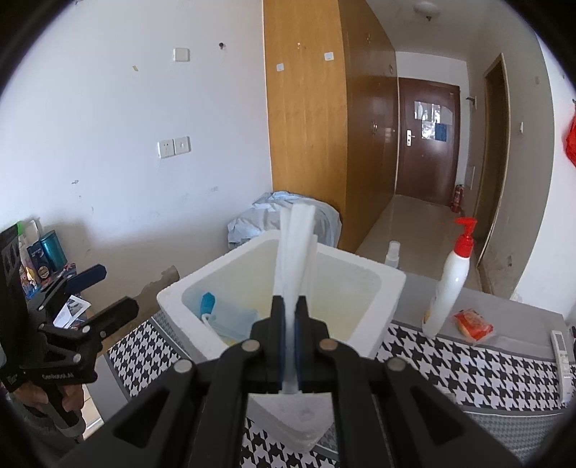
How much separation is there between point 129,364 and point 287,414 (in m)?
0.33

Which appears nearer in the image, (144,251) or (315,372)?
(315,372)

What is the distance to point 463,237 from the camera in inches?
8.96

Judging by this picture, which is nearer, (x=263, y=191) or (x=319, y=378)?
(x=319, y=378)

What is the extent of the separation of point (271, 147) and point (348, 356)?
1.62m

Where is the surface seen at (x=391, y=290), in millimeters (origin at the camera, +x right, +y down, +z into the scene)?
(91, 40, 176)

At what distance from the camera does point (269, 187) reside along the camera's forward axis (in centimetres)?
162.7

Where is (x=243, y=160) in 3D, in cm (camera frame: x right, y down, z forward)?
(-28.6, -54.7, 133.6)

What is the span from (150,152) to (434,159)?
3662 mm

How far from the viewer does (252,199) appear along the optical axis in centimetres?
151.4

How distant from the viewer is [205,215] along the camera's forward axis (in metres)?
1.22

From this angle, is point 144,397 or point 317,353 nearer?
point 144,397

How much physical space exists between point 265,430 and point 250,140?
1.47 m

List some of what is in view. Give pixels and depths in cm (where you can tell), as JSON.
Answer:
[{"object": "remote", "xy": [560, 346]}, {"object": "box", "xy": [382, 274], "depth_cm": 19.7}, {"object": "clear container", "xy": [230, 320]}, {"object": "white foam lid", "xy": [295, 245], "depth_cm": 13.1}, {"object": "red packet", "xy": [473, 326]}, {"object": "small spray bottle", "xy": [392, 252], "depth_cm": 31.4}]

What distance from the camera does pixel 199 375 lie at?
0.07m

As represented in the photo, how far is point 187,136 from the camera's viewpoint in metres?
0.96

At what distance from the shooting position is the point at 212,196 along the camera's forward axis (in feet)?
3.99

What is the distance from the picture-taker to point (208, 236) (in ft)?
4.18
